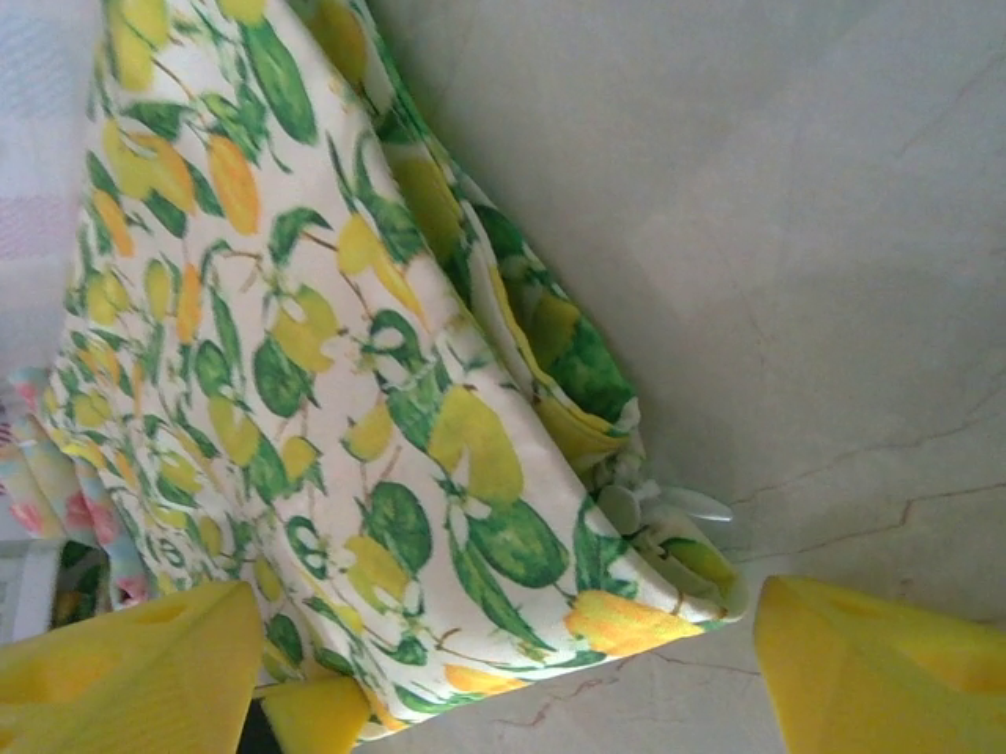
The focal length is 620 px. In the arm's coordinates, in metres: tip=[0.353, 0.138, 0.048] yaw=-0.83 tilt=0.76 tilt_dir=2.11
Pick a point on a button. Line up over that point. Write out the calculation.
Button: pixel (621, 506)
Going straight down, the gripper lands at: (551, 578)
Gap right in the picture ≈ 0.007 m
Gap up in the picture ≈ 0.012 m
Picture right, in the arm's axes = (cos(yaw), sin(yaw)) = (cos(-0.83), sin(-0.83)) = (0.675, -0.738)
Picture up, in the arm's axes = (-sin(yaw), cos(yaw)) = (0.738, 0.675)
Move = gap right * picture right + gap up * picture up = 0.007 * (0.675, -0.738) + 0.012 * (0.738, 0.675) = (0.014, 0.003) m
Goal = tip + move = (0.353, 0.138) + (0.014, 0.003) = (0.367, 0.141) m
Length of the move = sqrt(0.014^2 + 0.003^2) = 0.014 m
Already lined up (within 0.02 m)? 0.014 < 0.02, so yes
